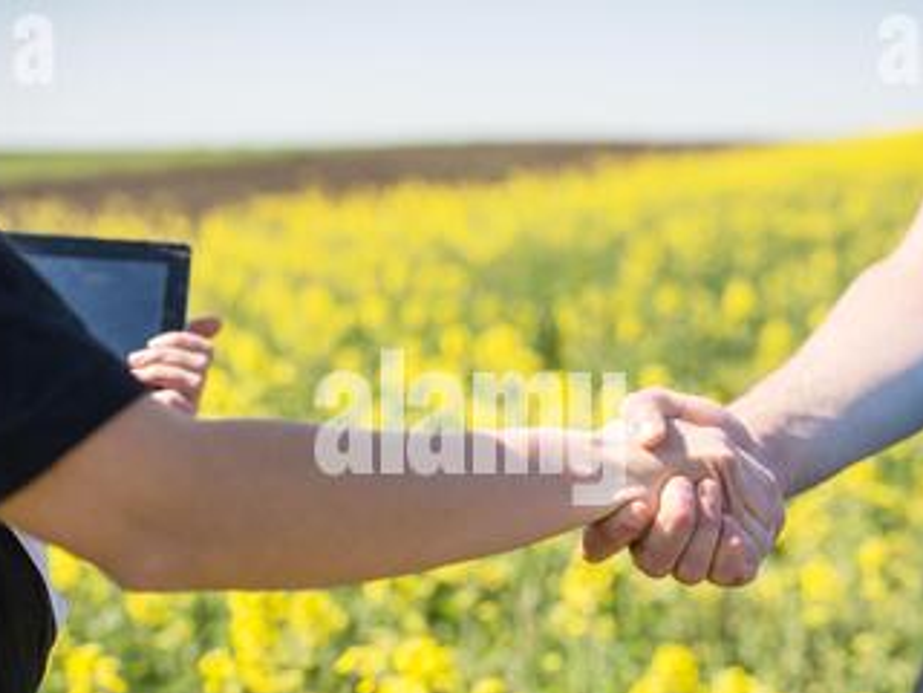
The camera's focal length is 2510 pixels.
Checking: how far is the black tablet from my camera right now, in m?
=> roughly 1.54 meters
